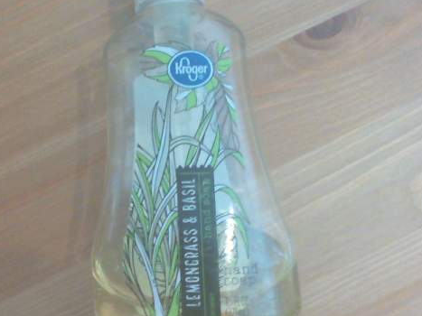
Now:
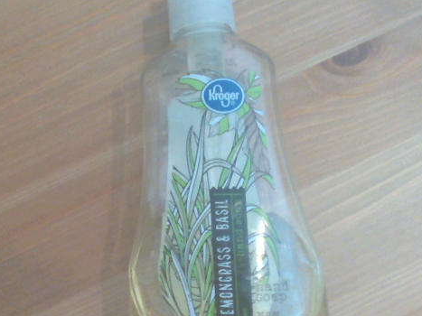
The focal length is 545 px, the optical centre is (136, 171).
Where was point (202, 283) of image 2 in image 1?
[168, 268]
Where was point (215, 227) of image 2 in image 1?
[181, 208]
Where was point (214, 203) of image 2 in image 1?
[181, 183]
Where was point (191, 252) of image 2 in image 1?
[155, 235]
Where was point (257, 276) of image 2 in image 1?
[226, 259]
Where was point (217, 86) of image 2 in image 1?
[184, 58]
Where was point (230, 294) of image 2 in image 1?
[197, 279]
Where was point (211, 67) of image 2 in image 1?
[178, 39]
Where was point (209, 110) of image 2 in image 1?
[175, 84]
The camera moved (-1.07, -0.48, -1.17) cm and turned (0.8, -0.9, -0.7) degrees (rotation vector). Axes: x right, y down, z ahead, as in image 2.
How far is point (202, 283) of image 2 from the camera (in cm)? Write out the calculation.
Match in image 1: (168, 268)
Lens distortion: small
With the camera's turn undone = (168, 268) rotated by (-0.8, 0.9, 0.7) degrees = (175, 276)
Disparity in x = 175 − 202 = -27 px
Pixels from centre = 175 − 136 = 39 px
Depth = (focal length × move right − pixels from centre × move ahead) ÷ disparity = (545 × (-1.07) − 39 × (-1.17)) ÷ (-27) = (-583.15 − (-45.63)) ÷ (-27) = -537.52 ÷ (-27) = 19.9 cm
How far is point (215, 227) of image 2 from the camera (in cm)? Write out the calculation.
Match in image 1: (181, 208)
Lens distortion: small
With the camera's turn undone = (181, 208) rotated by (-0.8, 0.9, 0.7) degrees = (189, 216)
Disparity in x = 189 − 215 = -26 px
Pixels from centre = 189 − 136 = 53 px
Depth = (focal length × move right − pixels from centre × move ahead) ÷ disparity = (545 × (-1.07) − 53 × (-1.17)) ÷ (-26) = (-583.15 − (-62.01)) ÷ (-26) = -521.14 ÷ (-26) = 20.0 cm
